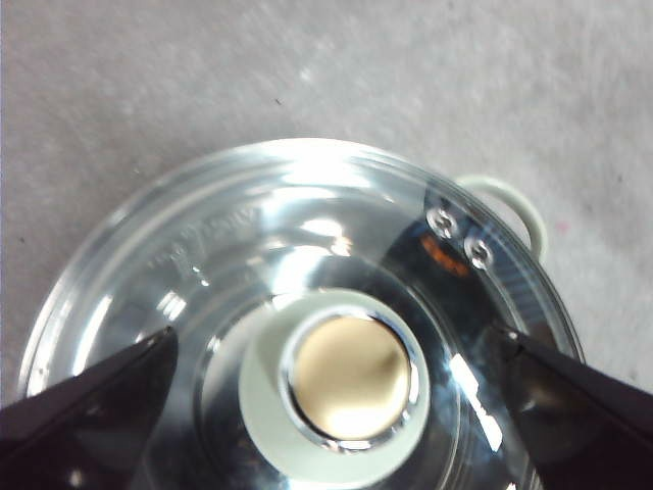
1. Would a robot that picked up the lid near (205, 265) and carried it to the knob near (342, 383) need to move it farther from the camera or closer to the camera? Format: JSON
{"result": "closer"}
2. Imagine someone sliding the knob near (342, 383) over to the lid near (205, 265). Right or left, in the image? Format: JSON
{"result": "left"}
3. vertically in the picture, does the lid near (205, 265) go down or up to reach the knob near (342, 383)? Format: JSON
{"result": "down"}
